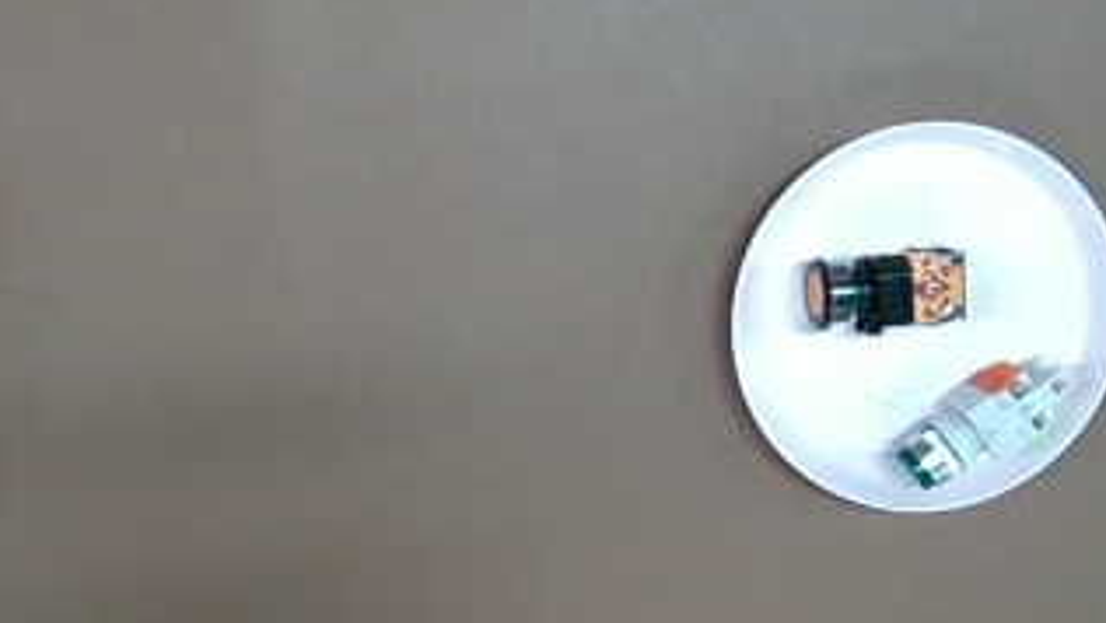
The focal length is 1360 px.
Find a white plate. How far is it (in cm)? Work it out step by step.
Position in the image: (831, 397)
Edges: (929, 124), (929, 509)
Apparent size = 509 − 124 = 385 px
Physical size ≈ 18.2 cm
Depth = focal length × physical size ÷ apparent size = 1360 × 18.2 ÷ 385 = 64.3 cm
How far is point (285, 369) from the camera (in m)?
0.66
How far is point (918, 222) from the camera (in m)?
0.64
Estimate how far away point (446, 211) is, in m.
0.65
